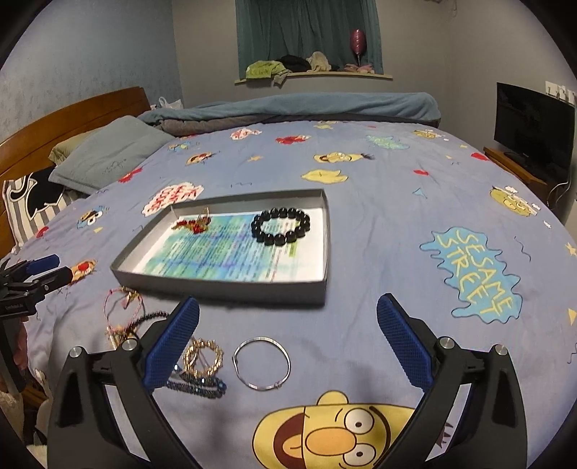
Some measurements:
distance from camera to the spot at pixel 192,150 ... 838 millimetres.
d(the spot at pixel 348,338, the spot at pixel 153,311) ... 219 millimetres.
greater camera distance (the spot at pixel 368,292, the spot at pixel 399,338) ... The spot at pixel 368,292.
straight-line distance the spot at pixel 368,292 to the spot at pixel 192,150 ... 898 millimetres.
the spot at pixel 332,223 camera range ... 313 millimetres.
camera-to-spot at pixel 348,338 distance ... 173 millimetres.
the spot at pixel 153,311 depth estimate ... 222 millimetres.
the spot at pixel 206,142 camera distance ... 907 millimetres.
